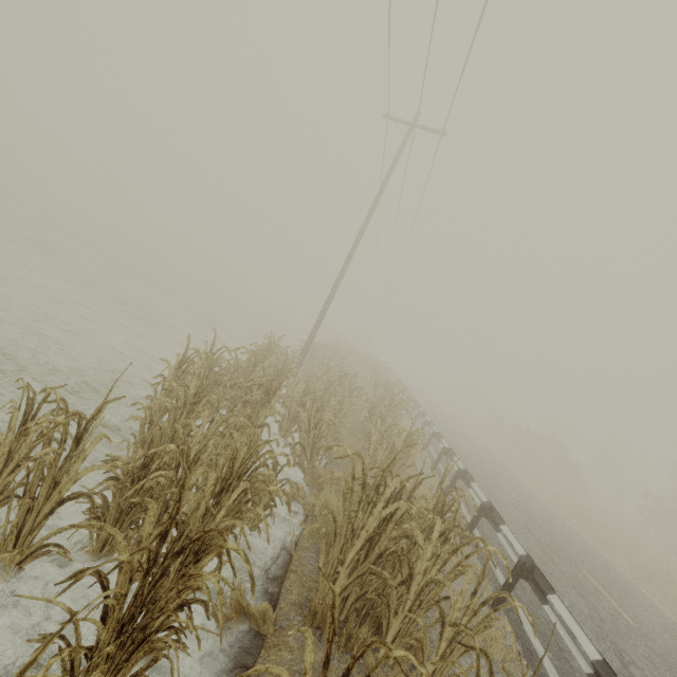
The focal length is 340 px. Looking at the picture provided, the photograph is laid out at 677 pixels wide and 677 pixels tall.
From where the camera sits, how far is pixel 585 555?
10641 mm

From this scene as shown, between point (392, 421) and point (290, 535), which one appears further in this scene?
point (392, 421)

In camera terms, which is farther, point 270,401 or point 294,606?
point 270,401

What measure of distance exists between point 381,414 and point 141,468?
18.7 feet

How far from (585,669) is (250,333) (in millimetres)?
18314

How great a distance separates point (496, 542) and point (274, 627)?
647 cm

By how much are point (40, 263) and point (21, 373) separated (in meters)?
8.75

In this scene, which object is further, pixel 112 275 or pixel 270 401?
pixel 112 275

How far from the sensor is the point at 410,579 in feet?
11.5

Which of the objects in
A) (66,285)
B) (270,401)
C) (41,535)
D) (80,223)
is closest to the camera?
(41,535)

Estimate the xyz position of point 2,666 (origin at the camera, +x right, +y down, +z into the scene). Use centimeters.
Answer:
(-238, 233, 240)

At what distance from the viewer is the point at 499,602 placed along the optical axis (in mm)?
5469

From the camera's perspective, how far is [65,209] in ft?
104

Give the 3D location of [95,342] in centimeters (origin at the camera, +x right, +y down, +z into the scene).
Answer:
(-586, 9, 817)

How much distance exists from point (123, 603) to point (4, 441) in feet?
6.87

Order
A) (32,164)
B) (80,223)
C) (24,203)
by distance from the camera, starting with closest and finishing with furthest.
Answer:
(24,203)
(80,223)
(32,164)

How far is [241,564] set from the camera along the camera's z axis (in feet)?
14.0

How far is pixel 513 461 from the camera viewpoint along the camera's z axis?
2594 centimetres

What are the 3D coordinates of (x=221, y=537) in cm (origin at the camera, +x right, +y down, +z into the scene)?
(-74, 126, 213)

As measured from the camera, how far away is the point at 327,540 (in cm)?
461

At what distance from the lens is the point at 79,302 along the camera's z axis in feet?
33.6
